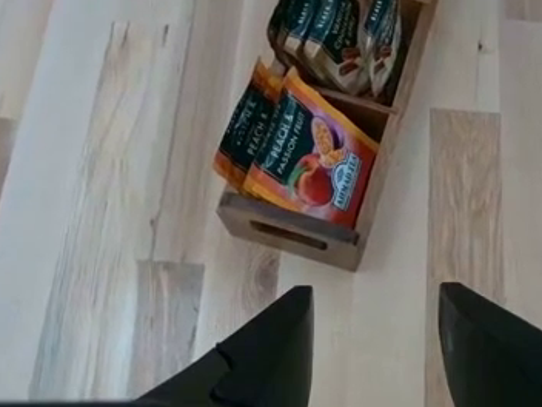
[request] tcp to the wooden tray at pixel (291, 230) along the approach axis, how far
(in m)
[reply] 0.131
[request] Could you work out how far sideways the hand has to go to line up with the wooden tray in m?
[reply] left by 0.031
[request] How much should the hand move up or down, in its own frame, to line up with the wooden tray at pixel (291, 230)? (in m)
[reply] down by 0.032
